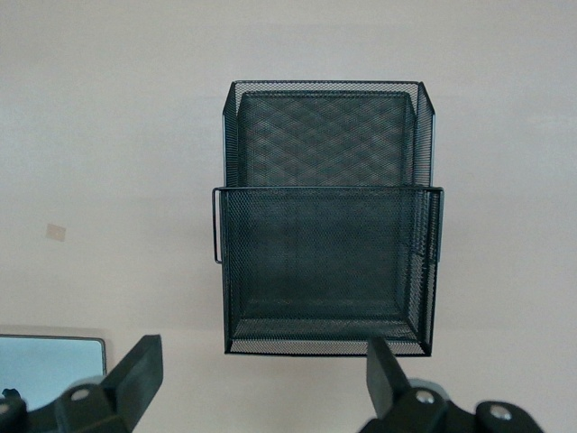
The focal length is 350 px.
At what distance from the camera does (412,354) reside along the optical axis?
41.2cm

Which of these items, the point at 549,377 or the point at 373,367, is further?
the point at 549,377

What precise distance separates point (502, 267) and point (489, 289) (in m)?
0.04

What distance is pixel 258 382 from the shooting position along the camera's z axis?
58.4cm

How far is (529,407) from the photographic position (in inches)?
22.87

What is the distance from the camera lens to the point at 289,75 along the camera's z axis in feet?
1.69

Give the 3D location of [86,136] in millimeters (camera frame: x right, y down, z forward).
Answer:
(-315, -125, 532)

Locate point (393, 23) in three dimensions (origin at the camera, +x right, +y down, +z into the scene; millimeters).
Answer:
(149, -282, 503)

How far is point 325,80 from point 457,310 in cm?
41.6

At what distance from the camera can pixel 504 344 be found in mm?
567

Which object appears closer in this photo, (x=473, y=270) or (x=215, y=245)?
(x=215, y=245)

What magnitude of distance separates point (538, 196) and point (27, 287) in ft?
2.72

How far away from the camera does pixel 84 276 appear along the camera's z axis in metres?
0.56

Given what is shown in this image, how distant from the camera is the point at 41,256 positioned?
561mm

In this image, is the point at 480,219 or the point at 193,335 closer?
the point at 480,219

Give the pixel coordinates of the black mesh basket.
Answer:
(329, 226)

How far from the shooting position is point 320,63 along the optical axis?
0.51 meters

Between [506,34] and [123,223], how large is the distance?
642mm
